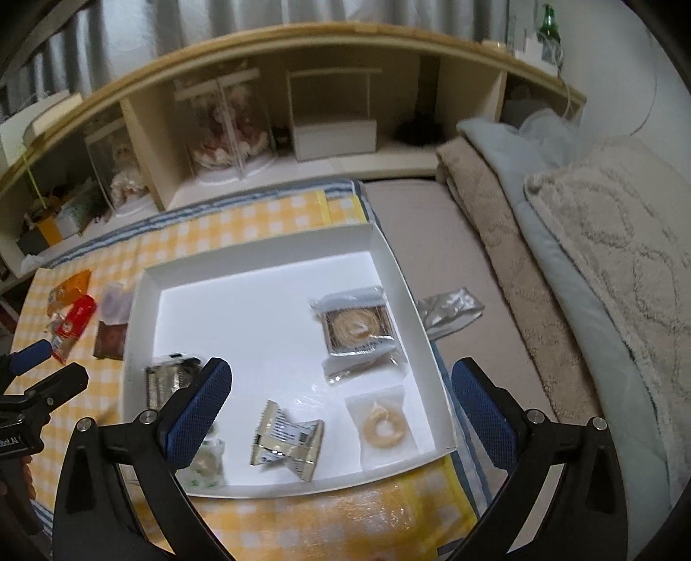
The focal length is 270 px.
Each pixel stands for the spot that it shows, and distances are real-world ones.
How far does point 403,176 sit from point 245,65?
37.4cm

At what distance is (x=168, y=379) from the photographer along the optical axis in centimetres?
21.4

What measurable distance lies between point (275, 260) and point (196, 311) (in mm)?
120

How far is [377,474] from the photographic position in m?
0.187

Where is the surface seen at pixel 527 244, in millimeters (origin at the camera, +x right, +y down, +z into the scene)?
(249, -50, 286)

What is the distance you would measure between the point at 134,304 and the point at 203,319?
0.094m

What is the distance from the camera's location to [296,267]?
33.2cm

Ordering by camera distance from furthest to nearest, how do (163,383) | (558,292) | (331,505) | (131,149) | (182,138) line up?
(182,138) → (131,149) → (558,292) → (163,383) → (331,505)

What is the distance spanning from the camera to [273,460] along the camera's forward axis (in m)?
0.182

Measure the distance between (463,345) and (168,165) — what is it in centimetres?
59.2

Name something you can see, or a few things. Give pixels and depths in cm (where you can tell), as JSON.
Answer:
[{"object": "silver pack", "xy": [286, 437], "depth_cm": 19.3}, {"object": "white box", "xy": [258, 276], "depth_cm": 32.4}, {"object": "square cake", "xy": [356, 325], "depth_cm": 25.2}, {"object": "beige mattress", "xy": [432, 228], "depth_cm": 40.9}, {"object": "ring biscuit", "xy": [382, 424]}, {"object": "silver wrapper", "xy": [449, 309], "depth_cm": 30.6}]

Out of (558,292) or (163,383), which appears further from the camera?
(558,292)

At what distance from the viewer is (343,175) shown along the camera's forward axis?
1.491 ft

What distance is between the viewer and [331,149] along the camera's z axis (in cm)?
48.8

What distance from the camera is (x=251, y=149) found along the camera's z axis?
0.448 meters

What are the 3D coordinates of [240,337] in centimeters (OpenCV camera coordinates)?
(-11.0, 6.1, 27.6)

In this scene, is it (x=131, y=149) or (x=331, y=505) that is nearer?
(x=331, y=505)

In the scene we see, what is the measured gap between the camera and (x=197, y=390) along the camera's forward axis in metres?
0.079
